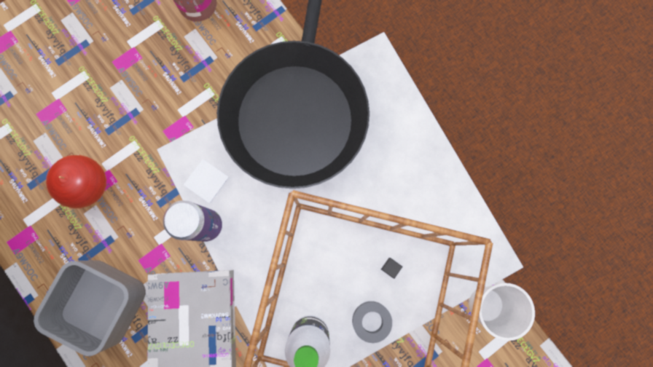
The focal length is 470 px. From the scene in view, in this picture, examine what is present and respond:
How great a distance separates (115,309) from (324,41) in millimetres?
1091

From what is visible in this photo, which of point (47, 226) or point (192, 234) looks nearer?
point (192, 234)

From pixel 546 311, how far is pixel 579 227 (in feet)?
0.91

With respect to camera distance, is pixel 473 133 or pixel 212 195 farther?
pixel 473 133

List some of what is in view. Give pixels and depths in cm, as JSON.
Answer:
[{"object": "cup", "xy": [505, 311], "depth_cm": 72.9}, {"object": "pan", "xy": [294, 111], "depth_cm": 78.3}, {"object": "bottle", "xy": [308, 343], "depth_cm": 59.2}]

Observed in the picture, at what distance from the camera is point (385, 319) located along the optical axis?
72.3 centimetres

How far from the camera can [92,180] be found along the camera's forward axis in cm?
70.7

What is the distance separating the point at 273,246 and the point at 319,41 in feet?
3.18

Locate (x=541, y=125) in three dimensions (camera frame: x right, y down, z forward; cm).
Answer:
(68.5, -18.5, 150.8)

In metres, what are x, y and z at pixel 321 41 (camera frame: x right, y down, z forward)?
(-0.018, -0.465, 1.542)

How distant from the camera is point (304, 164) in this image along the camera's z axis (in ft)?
2.53

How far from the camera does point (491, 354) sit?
73.6cm

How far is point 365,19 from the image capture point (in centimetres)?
155.4

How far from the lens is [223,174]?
0.77m

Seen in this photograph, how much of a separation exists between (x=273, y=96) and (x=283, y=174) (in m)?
0.13

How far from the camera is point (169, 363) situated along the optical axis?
0.70 metres

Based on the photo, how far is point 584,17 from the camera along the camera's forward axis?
156.0 centimetres
